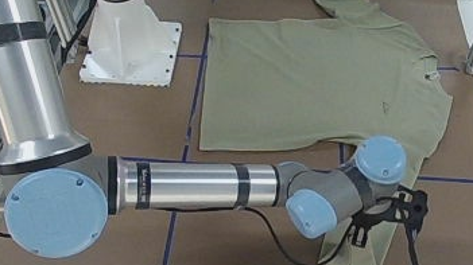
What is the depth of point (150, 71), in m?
1.419
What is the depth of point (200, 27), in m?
1.563
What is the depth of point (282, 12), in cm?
160.7
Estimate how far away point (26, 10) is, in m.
0.576
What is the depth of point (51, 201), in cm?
58.6
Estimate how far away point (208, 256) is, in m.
1.100
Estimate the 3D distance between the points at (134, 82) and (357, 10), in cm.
75.8
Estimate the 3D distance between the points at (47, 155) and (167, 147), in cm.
69.4
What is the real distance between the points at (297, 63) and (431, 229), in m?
0.619
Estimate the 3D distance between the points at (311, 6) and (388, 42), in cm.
28.9
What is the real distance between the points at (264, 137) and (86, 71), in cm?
55.5
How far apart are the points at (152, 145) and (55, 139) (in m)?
0.679
